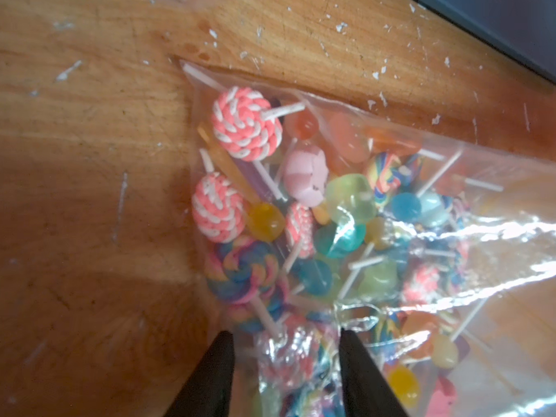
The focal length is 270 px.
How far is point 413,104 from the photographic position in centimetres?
17.1

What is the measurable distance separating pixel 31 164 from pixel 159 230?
0.134ft

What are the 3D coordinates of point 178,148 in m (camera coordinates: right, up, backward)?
(-0.037, 0.022, -0.103)

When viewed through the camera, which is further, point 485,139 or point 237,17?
point 485,139

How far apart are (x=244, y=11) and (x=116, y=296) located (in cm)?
11.6

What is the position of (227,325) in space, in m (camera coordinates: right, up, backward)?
(-0.018, -0.039, -0.104)

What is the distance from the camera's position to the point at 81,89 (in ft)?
0.288

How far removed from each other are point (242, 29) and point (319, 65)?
1.64 inches

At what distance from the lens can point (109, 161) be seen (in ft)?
0.304

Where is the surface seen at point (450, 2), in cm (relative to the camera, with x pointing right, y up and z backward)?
(12.3, 13.8, -18.3)

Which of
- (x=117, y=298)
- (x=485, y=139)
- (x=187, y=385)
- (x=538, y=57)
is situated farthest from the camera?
(x=538, y=57)

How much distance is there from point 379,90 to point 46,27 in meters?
0.150

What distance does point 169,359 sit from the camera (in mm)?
105

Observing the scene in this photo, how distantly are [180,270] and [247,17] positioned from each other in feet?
0.335

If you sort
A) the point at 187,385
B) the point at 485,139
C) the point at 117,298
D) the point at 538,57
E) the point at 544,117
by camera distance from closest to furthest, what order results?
the point at 187,385 < the point at 117,298 < the point at 485,139 < the point at 538,57 < the point at 544,117

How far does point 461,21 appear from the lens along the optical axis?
7.37 inches

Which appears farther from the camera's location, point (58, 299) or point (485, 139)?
point (485, 139)

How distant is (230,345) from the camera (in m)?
0.092

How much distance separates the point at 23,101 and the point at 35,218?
3.3 cm

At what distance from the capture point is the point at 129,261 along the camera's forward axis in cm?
9.7

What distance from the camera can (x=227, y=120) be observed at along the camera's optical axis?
0.095 m

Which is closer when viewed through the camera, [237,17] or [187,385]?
[187,385]

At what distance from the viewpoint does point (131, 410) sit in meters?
0.099
